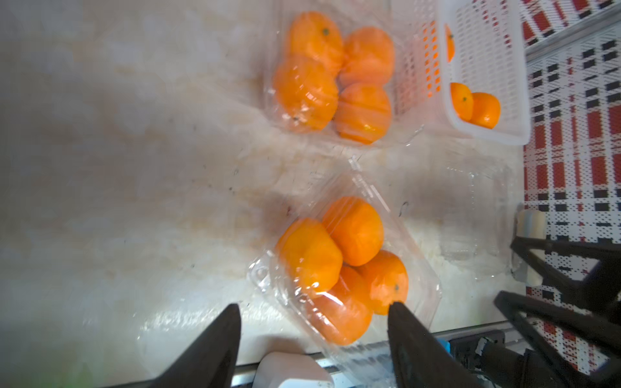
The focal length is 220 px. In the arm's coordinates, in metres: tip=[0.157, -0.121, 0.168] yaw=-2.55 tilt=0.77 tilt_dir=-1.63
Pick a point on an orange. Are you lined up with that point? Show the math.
Orange: pixel (352, 221)
Where the gripper would land, going straight down: (238, 259)
Offset right in the image ≈ 0.103 m
Offset up in the image ≈ 0.037 m
Image right, in the arm's axes = (cos(yaw), sin(yaw)) = (cos(-2.55), sin(-2.55)) = (-0.830, -0.558)
Image up, in the arm's axes = (-sin(yaw), cos(yaw)) = (0.558, -0.830)
Move = offset right * image right + offset up * image up = 0.103 * (-0.830, -0.558) + 0.037 * (0.558, -0.830) = (-0.065, -0.088) m
Goal = tip + move = (0.157, -0.121) + (-0.065, -0.088) = (0.092, -0.209) m
Length of the move = sqrt((-0.065)^2 + (-0.088)^2) = 0.109 m
Lined up (within 0.02 m)? 0.109 >= 0.02, so no
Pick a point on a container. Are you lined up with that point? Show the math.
Container: pixel (311, 310)
Where the gripper would land, going straight down: (238, 259)
Offset right in the image ≈ 0.056 m
Offset up in the image ≈ -0.042 m
Image right, in the arm's axes = (cos(yaw), sin(yaw)) = (cos(-2.55), sin(-2.55)) = (-0.830, -0.558)
Image up, in the arm's axes = (-sin(yaw), cos(yaw)) = (0.558, -0.830)
Move = offset right * image right + offset up * image up = 0.056 * (-0.830, -0.558) + (-0.042) * (0.558, -0.830) = (-0.070, 0.004) m
Goal = tip + move = (0.157, -0.121) + (-0.070, 0.004) = (0.087, -0.117) m
Length of the move = sqrt((-0.070)^2 + 0.004^2) = 0.070 m
Lined up (within 0.02 m)? 0.070 >= 0.02, so no
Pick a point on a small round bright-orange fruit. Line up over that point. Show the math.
Small round bright-orange fruit: pixel (339, 310)
Where the gripper would land, going straight down: (238, 259)
Offset right in the image ≈ 0.083 m
Offset up in the image ≈ -0.044 m
Image right, in the arm's axes = (cos(yaw), sin(yaw)) = (cos(-2.55), sin(-2.55)) = (-0.830, -0.558)
Image up, in the arm's axes = (-sin(yaw), cos(yaw)) = (0.558, -0.830)
Move = offset right * image right + offset up * image up = 0.083 * (-0.830, -0.558) + (-0.044) * (0.558, -0.830) = (-0.093, -0.010) m
Goal = tip + move = (0.157, -0.121) + (-0.093, -0.010) = (0.064, -0.131) m
Length of the move = sqrt((-0.093)^2 + (-0.010)^2) = 0.094 m
Lined up before moving (within 0.02 m)? 0.094 >= 0.02, so no
